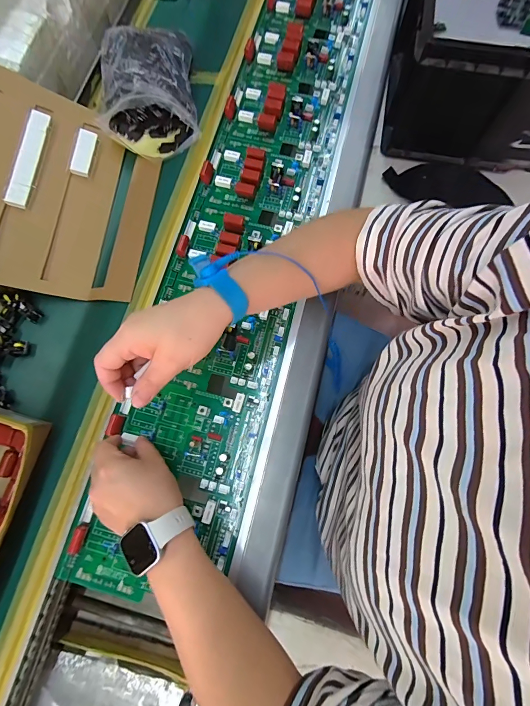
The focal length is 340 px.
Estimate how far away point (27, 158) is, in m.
0.44
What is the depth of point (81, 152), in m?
0.47
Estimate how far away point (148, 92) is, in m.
0.45
